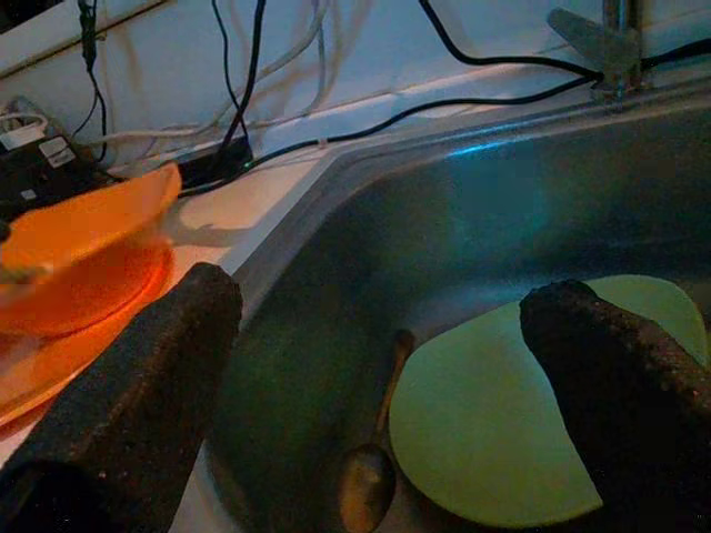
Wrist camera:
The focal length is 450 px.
the point at (379,255) depth (mm)	398
camera-nearest of the spoon seen at (373,472) and the point at (108,34)	spoon seen at (373,472)
the point at (402,132)/the point at (133,124) closer to camera	point at (402,132)
the point at (674,422) or the point at (643,148) nearer camera	point at (674,422)
distance from camera to the point at (143,251) (mm)	302
the spoon seen at (373,472) ↔ the point at (143,251) distance (mm)	231
